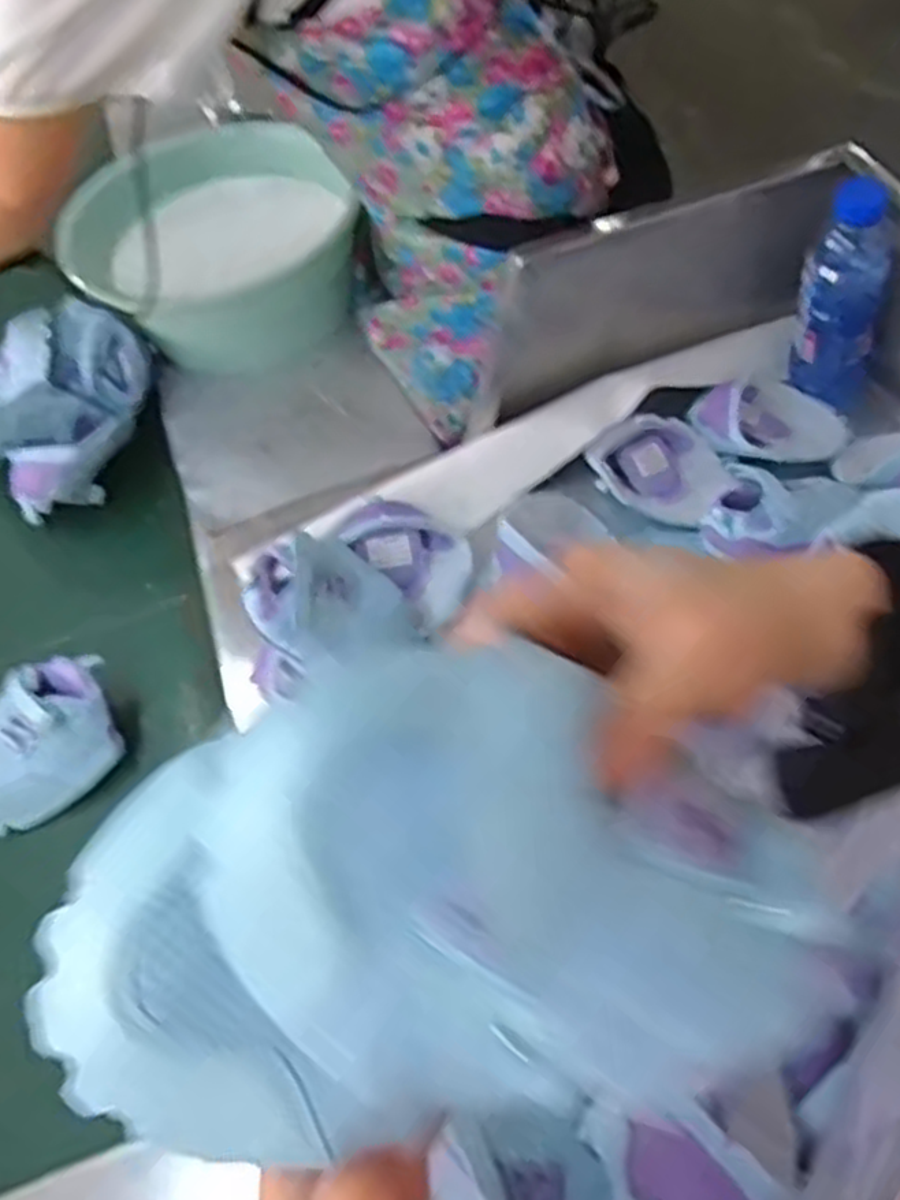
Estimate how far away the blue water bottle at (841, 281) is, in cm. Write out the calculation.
Opposite edges: (870, 177), (815, 399)
True span ~ 20.5 cm
Span in the image = sqrt((870 - 815)**2 + (399 - 177)**2) = 229 px
Focal length ~ 950 px
Distance from the camera = focal length * true span / span in the image = 950 * 20.5 / 229 = 85.0 cm
